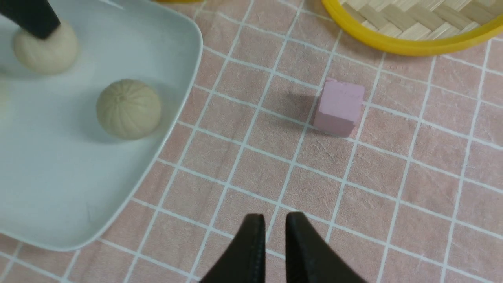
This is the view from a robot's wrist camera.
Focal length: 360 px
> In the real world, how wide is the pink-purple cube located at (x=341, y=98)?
4 centimetres
